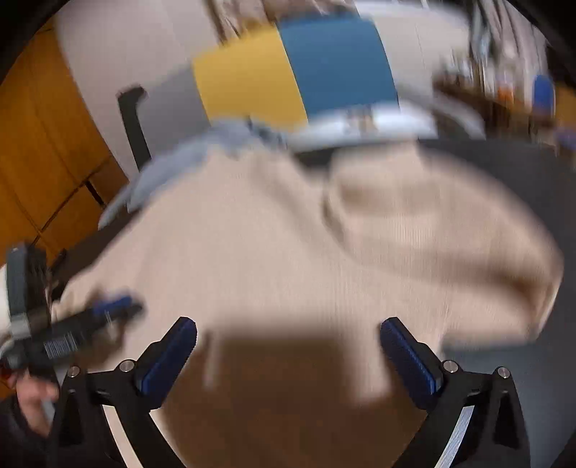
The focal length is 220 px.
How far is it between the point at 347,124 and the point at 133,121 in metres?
1.02

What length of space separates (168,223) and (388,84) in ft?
2.86

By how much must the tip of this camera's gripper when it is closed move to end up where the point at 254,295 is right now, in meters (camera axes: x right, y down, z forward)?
(-0.026, -0.003, 0.042)

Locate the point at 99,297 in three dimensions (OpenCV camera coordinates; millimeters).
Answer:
(-266, 63, 232)

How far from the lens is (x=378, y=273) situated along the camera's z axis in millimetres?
154

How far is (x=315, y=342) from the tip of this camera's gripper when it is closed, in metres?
0.03

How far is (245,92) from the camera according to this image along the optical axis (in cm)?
67.6

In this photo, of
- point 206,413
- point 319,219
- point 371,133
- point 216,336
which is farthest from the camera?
point 371,133

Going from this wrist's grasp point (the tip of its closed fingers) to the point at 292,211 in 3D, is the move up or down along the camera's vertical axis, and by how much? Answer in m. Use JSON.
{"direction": "up", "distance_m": 0.078}

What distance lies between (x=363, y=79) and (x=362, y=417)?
927mm

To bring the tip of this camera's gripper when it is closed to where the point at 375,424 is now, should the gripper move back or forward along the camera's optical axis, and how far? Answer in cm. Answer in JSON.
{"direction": "back", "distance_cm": 4.2}

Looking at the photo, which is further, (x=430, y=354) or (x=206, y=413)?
(x=206, y=413)

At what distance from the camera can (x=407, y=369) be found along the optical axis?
0.08 meters

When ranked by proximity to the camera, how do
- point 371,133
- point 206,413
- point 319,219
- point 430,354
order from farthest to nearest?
point 371,133 → point 319,219 → point 206,413 → point 430,354

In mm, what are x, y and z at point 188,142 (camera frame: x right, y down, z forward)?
(-426, -478, 818)

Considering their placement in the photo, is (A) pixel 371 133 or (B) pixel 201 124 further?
(B) pixel 201 124

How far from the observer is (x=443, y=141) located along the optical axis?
0.878 ft

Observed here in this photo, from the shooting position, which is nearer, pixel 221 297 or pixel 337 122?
pixel 221 297

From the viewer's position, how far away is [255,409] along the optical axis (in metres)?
0.11

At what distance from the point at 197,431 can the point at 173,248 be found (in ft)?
0.65

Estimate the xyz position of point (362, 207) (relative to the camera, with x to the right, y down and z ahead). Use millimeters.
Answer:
(69, -41, 193)

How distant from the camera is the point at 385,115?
54.7 cm

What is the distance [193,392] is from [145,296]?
0.411 feet

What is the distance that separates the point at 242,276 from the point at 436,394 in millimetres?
163

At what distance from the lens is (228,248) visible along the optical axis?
214 millimetres

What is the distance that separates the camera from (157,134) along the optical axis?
80.2 centimetres

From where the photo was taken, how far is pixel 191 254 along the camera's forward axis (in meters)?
0.23
